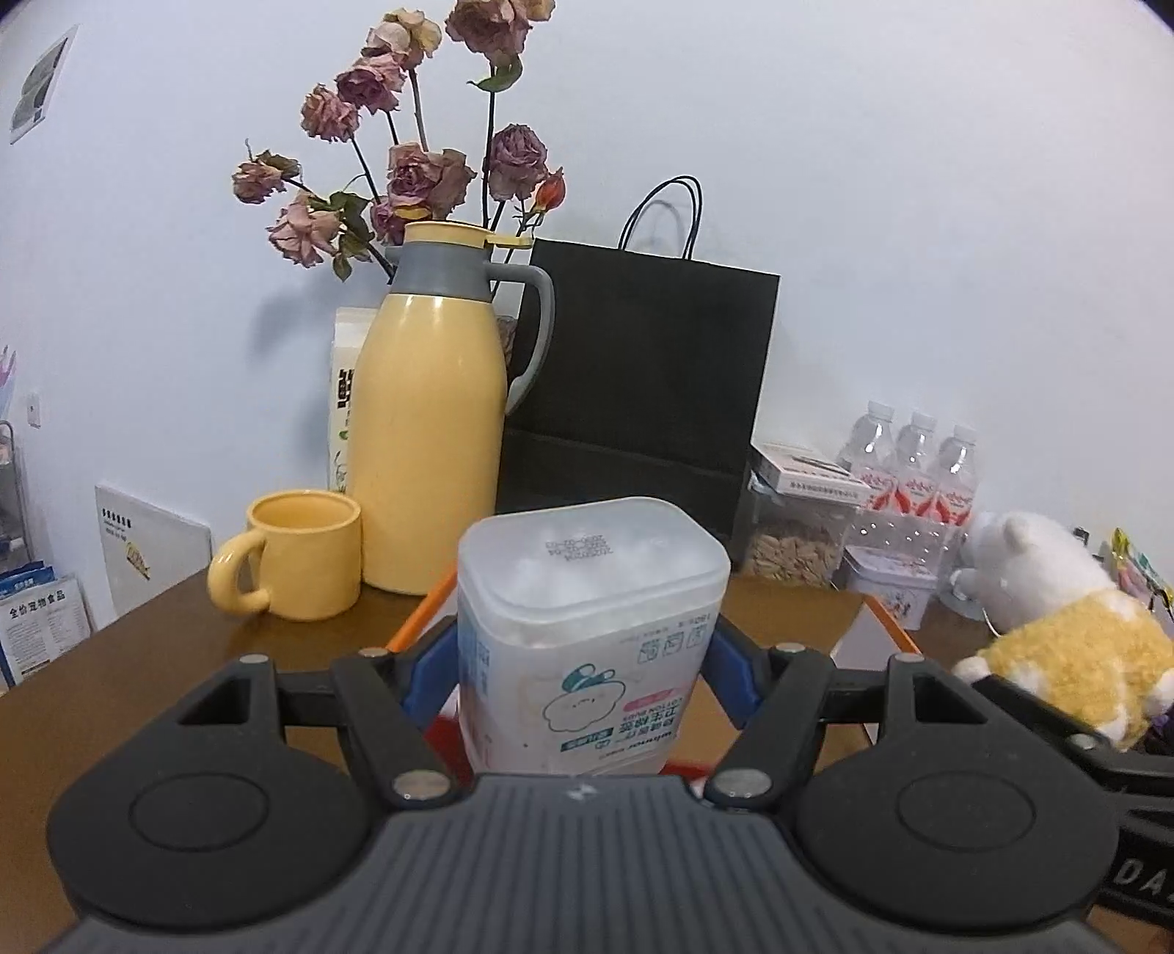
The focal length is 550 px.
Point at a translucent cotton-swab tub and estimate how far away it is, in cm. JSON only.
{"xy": [591, 610], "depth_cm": 10.6}
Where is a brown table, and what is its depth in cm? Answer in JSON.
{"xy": [184, 639], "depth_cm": 31.3}
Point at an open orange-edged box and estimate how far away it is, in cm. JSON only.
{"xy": [877, 632], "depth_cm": 38.0}
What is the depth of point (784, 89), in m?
0.510
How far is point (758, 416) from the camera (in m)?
0.625
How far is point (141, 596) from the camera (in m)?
0.891
